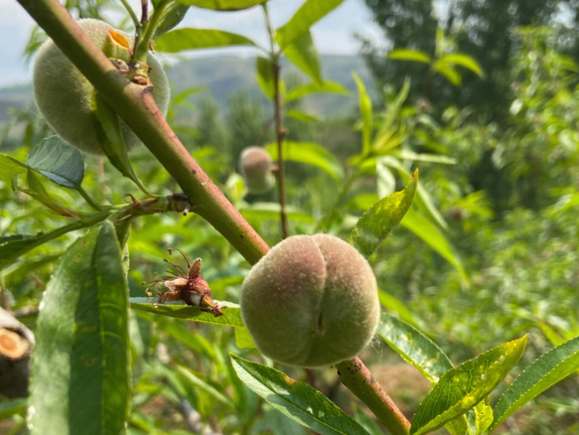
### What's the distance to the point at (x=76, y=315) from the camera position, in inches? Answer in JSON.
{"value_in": 7.9}

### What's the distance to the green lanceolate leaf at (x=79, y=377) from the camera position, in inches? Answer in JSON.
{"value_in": 7.4}

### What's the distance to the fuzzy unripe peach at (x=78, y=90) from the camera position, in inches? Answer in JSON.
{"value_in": 9.6}

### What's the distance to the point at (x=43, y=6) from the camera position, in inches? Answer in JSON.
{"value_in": 8.0}

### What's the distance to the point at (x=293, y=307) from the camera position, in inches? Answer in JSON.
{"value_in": 8.9}

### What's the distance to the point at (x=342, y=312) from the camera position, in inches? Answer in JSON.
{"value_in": 9.2}

